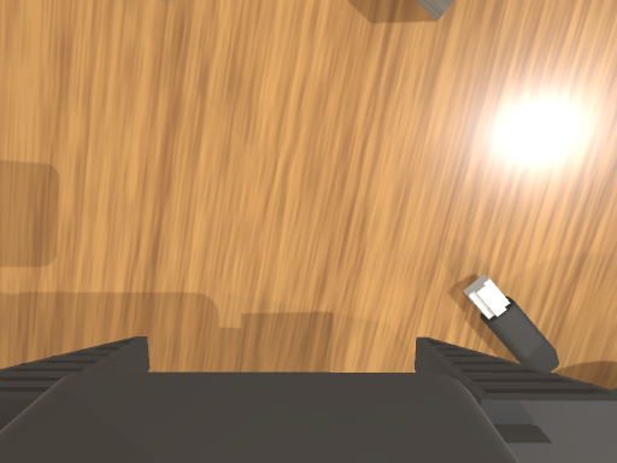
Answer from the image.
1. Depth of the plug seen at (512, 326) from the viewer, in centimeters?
16.0 centimeters
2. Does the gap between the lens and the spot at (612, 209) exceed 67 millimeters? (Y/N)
Y
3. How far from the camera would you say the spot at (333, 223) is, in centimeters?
16.6 centimeters
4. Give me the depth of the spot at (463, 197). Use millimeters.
163 millimeters
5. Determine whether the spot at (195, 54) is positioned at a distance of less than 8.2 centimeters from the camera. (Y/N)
N
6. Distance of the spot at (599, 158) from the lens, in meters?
0.159 meters
